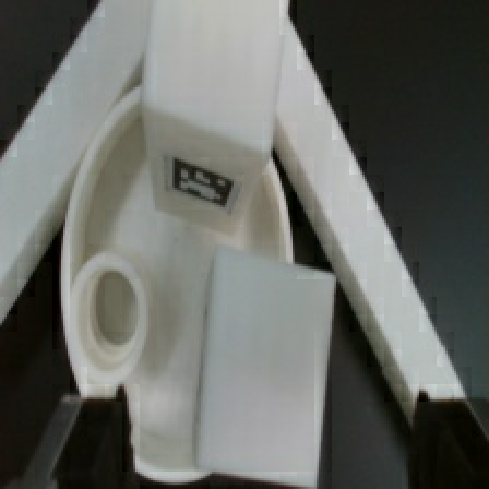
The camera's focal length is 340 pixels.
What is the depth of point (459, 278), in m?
0.206
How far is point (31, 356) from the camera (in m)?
0.172
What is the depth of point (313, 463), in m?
0.098
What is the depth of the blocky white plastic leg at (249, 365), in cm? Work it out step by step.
Physical size: about 3.4 cm
Endpoints: (204, 361), (324, 373)
Size in the image = sqrt((324 - 204)^2 + (373 - 361)^2) = 121 px
Depth = focal length * physical size / size in the image = 340 * 3.4 / 121 = 9.6 cm
